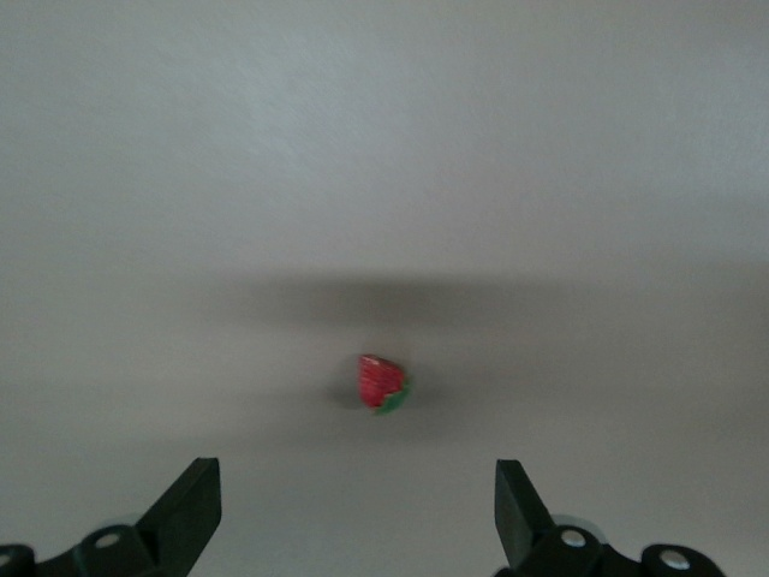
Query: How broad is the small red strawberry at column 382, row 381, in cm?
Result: 3.0 centimeters
